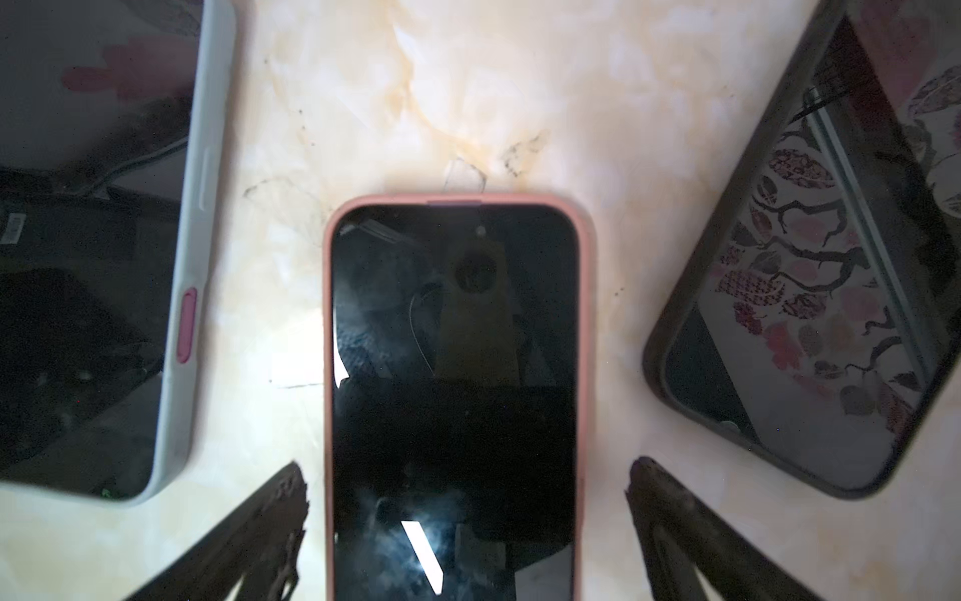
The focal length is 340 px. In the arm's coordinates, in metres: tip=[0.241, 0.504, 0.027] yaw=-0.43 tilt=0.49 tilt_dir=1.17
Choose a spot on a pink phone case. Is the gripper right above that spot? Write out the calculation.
Pink phone case: at (328, 364)
Going straight down, the gripper lands at: (462, 471)
Offset right in the image: about -0.038 m
Offset up in the image: about 0.029 m
Image right, in the arm's axes = (cos(yaw), sin(yaw)) = (cos(-0.43), sin(-0.43)) = (0.909, -0.417)
Image up, in the arm's axes = (-sin(yaw), cos(yaw)) = (0.417, 0.909)
Move = offset right * image right + offset up * image up = -0.038 * (0.909, -0.417) + 0.029 * (0.417, 0.909) = (-0.022, 0.042) m
Goal = tip + move = (0.241, 0.504) + (-0.022, 0.042) = (0.219, 0.546) m
Distance to move = sqrt((-0.022)^2 + 0.042^2) = 0.047 m
Lined up (within 0.02 m)? 0.047 >= 0.02, so no
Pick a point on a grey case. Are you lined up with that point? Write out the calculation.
Grey case: at (94, 261)
Going straight down, the gripper lands at: (462, 471)
Offset right in the image: about -0.105 m
Offset up in the image: about 0.057 m
Image right, in the arm's axes = (cos(yaw), sin(yaw)) = (cos(-0.43), sin(-0.43)) = (0.909, -0.417)
Image up, in the arm's axes = (-sin(yaw), cos(yaw)) = (0.417, 0.909)
Move = offset right * image right + offset up * image up = -0.105 * (0.909, -0.417) + 0.057 * (0.417, 0.909) = (-0.072, 0.096) m
Goal = tip + move = (0.241, 0.504) + (-0.072, 0.096) = (0.169, 0.600) m
Distance to move = sqrt((-0.072)^2 + 0.096^2) = 0.120 m
Lined up (within 0.02 m)? 0.120 >= 0.02, so no
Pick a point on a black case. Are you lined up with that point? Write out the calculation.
Black case: at (806, 312)
Going straight down, the gripper lands at: (462, 471)
Offset right in the image: about 0.097 m
Offset up in the image: about 0.042 m
Image right, in the arm's axes = (cos(yaw), sin(yaw)) = (cos(-0.43), sin(-0.43)) = (0.909, -0.417)
Image up, in the arm's axes = (-sin(yaw), cos(yaw)) = (0.417, 0.909)
Move = offset right * image right + offset up * image up = 0.097 * (0.909, -0.417) + 0.042 * (0.417, 0.909) = (0.106, -0.002) m
Goal = tip + move = (0.241, 0.504) + (0.106, -0.002) = (0.347, 0.502) m
Distance to move = sqrt(0.106^2 + (-0.002)^2) = 0.106 m
Lined up (within 0.02 m)? 0.106 >= 0.02, so no
